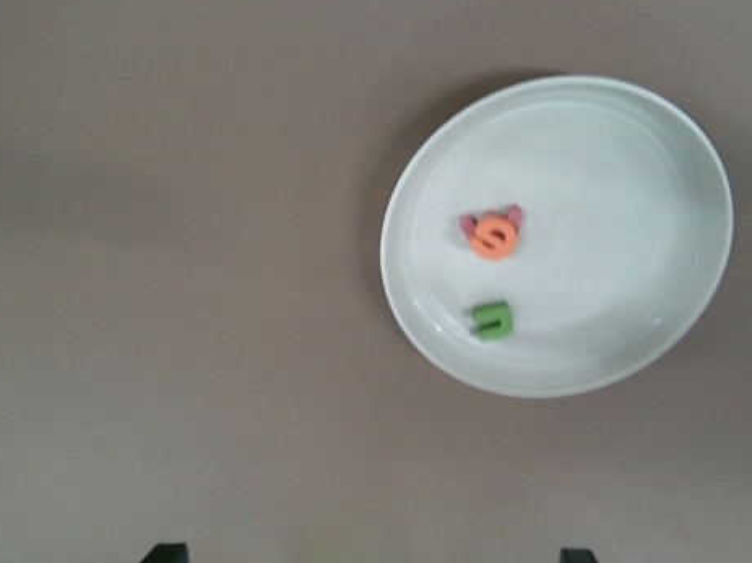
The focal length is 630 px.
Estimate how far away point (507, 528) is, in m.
0.520
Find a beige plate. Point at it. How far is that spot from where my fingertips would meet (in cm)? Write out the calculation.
Where the fingertips would meet: at (380, 562), depth ~ 16.4 cm
Beige plate: at (629, 185), depth ~ 35.6 cm
Ahead = object depth - fingertip depth = 35.6 - 16.4 = 19.2 cm
Right of the fingertips ~ 12.9 cm
Down from the fingertips ~ -14.4 cm
Straight-line distance = sqrt(ahead**2 + right**2 + down**2) = sqrt(19.2**2 + 12.9**2 + (-14.4)**2) = 27.2 cm
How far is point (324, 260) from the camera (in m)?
0.387
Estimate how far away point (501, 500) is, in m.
0.502
